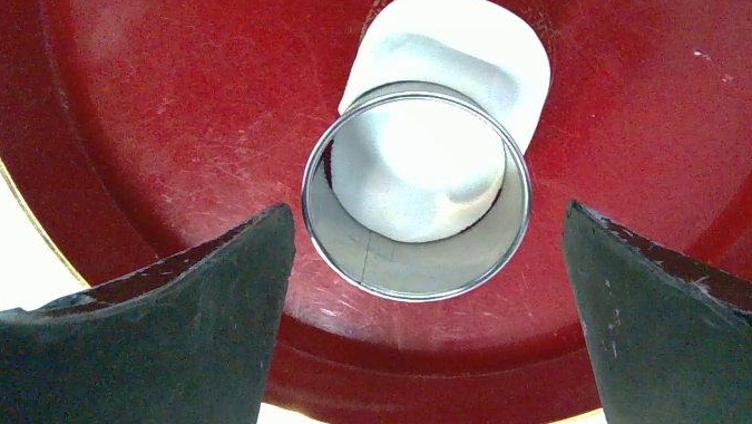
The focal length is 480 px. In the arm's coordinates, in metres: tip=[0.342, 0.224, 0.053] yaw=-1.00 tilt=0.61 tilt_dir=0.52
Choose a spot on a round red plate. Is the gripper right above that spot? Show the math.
Round red plate: pixel (164, 10)
Spot straight below the gripper: (425, 185)
Gap right in the image: about -0.089 m
Gap up in the image: about 0.062 m
Image right, in the arm's axes = (cos(yaw), sin(yaw)) = (cos(-1.00), sin(-1.00)) = (0.540, -0.841)
Image up, in the arm's axes = (-sin(yaw), cos(yaw)) = (0.841, 0.540)
Move = gap right * image right + gap up * image up = -0.089 * (0.540, -0.841) + 0.062 * (0.841, 0.540) = (0.004, 0.108) m
Target = tip + move = (0.342, 0.224) + (0.004, 0.108) = (0.346, 0.332) m
Length of the move = sqrt(0.004^2 + 0.108^2) = 0.108 m
Lined up (within 0.02 m)? 0.108 >= 0.02, so no
